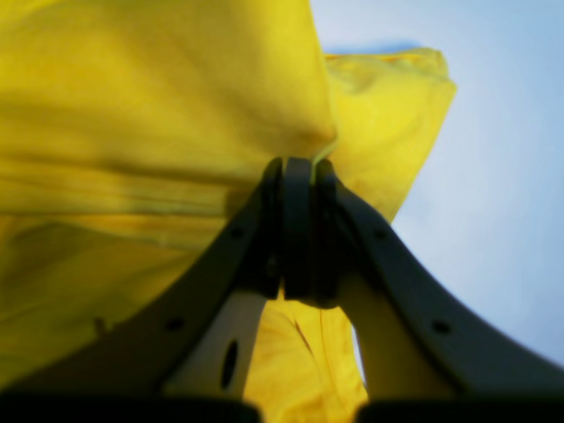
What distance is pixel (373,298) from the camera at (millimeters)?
approximately 71 millimeters

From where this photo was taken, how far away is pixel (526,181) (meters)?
approximately 0.164 meters

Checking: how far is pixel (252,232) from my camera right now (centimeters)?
approximately 8.5 centimeters

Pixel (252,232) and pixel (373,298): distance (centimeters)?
approximately 3.4 centimeters

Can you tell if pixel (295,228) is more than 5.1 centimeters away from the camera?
yep

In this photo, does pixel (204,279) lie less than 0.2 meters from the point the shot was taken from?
yep

